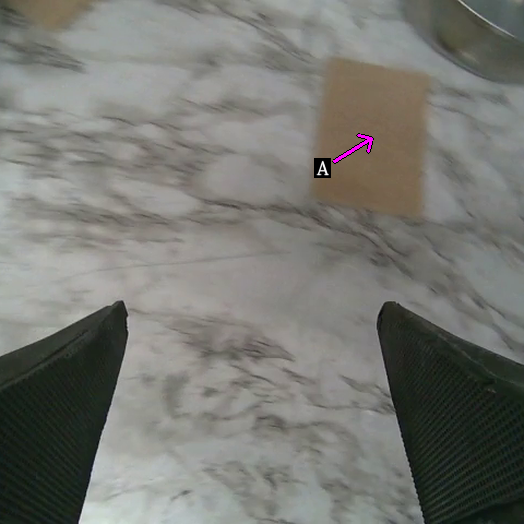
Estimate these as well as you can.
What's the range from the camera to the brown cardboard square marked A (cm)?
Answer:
approximately 38.2 centimetres
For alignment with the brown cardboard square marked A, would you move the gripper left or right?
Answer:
right
